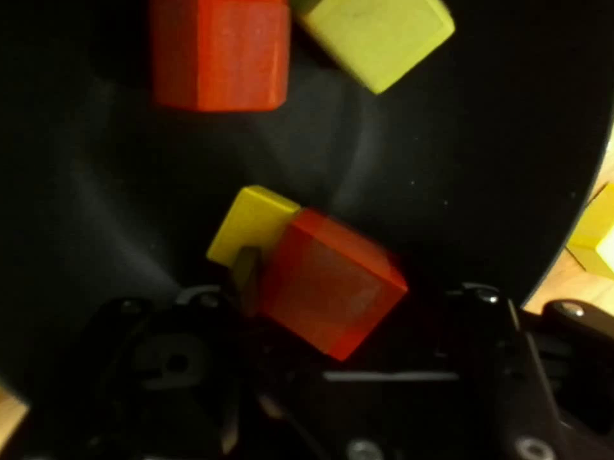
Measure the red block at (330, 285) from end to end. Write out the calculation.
Real size ≈ 4.0 cm
Edges: (275, 249), (381, 318)
Apparent size = √((381 - 275)² + (318 - 249)²) = 126 px
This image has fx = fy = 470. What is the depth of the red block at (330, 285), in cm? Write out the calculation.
Depth = focal length · real size / apparent size = 470 · 4.0 / 126 = 14.9 cm
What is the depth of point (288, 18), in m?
0.124
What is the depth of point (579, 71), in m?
0.130
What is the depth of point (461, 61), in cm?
15.3
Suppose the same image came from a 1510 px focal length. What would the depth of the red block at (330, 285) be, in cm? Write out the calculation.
Depth = focal length · real size / apparent size = 1510 · 4.0 / 126 = 47.9 cm
